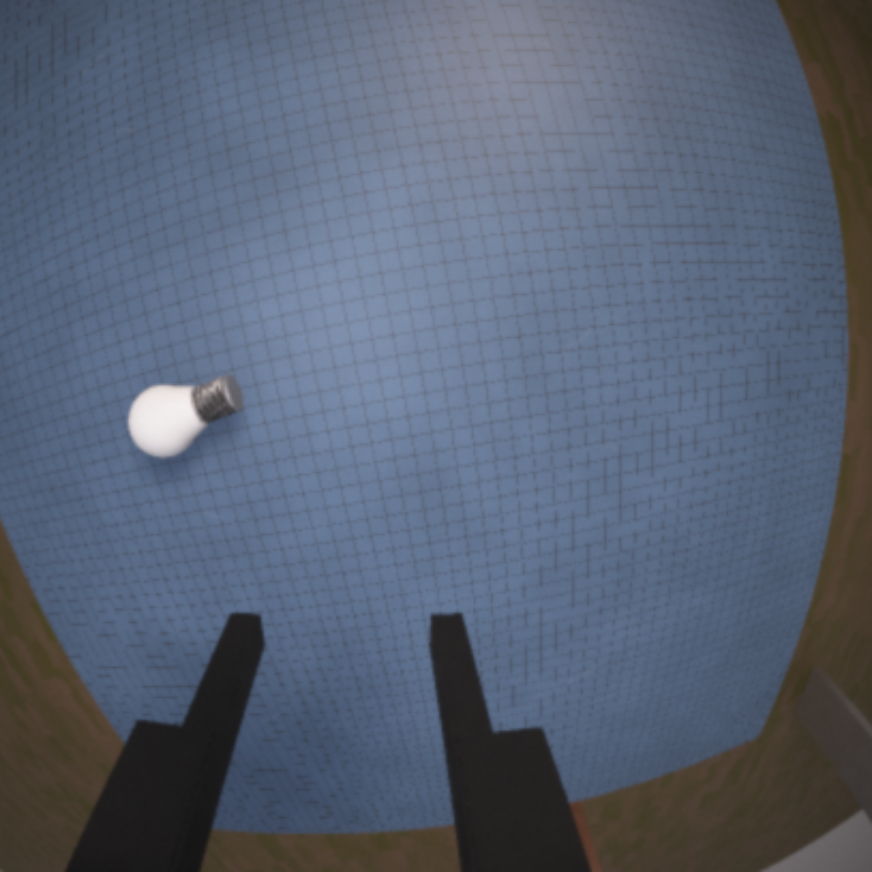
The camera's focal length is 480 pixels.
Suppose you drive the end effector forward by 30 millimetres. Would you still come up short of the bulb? Yes
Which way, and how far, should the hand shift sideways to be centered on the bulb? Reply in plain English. Centering the tool tip on the bulb calls for a sideways translation of 70 millimetres to the left.
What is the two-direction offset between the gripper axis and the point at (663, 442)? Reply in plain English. For a straight-on approach to the point at (663, 442), shift the end effector 150 millimetres to the right and 38 millimetres up.
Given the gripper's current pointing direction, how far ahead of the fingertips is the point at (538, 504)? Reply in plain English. The remaining forward travel before the fingers are even with the point at (538, 504) is 86 millimetres.
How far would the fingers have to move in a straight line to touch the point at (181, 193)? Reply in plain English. The distance from the fingertips to the point at (181, 193) is 190 millimetres.
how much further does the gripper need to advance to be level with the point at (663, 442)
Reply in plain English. In the pointing direction, the distance still to close between the jaws and the point at (663, 442) is 83 millimetres.
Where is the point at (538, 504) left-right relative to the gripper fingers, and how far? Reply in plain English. The off-center distance of the point at (538, 504) from the gripper centerline is 87 millimetres to the right.
